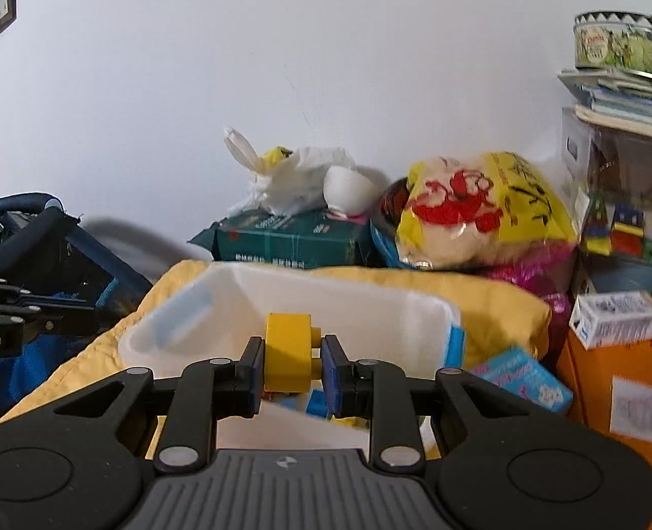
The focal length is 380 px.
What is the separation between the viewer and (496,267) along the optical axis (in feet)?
1.600

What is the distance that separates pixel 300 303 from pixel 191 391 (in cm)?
33.1

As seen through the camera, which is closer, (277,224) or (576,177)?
(576,177)

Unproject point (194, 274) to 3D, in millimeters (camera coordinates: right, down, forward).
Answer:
(-219, 17, 605)

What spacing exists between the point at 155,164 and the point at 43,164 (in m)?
0.569

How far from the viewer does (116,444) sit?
0.053 m

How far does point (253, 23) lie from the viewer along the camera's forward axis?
64.4 cm

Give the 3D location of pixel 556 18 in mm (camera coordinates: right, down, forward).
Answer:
(419, -425, 466)

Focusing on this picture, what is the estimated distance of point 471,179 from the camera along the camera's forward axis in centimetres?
48.2

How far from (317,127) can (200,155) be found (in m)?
0.305

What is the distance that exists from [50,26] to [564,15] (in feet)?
4.315

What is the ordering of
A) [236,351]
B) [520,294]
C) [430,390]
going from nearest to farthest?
1. [430,390]
2. [520,294]
3. [236,351]

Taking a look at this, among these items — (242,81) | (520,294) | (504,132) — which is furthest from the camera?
(242,81)

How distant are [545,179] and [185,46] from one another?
0.775m

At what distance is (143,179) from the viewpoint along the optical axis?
0.916m

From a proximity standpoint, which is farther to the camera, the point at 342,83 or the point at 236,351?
the point at 342,83

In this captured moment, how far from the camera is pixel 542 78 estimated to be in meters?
0.533

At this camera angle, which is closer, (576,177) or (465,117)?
(576,177)

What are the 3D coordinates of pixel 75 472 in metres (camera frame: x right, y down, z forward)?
(-0.039, 0.034, 0.043)

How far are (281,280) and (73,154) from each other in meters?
0.979

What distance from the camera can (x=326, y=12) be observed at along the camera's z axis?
598 mm

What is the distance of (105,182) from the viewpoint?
0.965m

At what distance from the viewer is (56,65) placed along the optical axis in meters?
0.806
